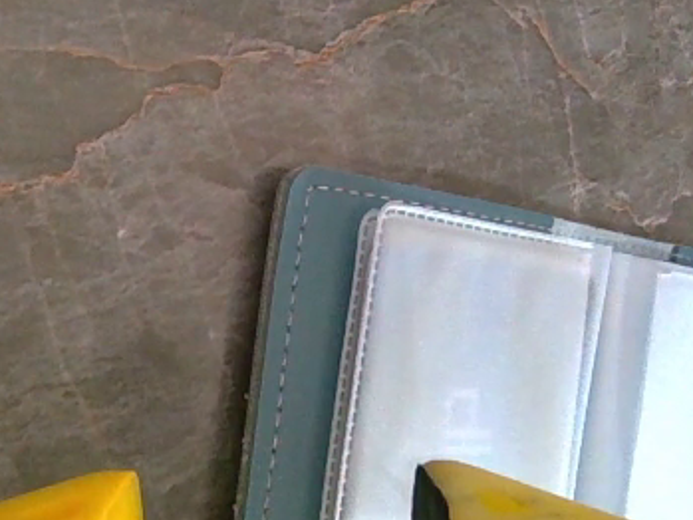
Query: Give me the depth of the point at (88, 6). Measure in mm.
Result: Approx. 98 mm
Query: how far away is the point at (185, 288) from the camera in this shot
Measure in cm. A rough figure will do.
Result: Approx. 11 cm
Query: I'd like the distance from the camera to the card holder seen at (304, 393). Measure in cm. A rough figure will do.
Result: Approx. 12 cm
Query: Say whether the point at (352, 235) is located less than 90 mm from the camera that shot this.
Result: Nope
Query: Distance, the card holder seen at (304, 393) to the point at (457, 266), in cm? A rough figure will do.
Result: Approx. 3 cm
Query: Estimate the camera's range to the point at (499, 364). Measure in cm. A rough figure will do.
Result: Approx. 14 cm
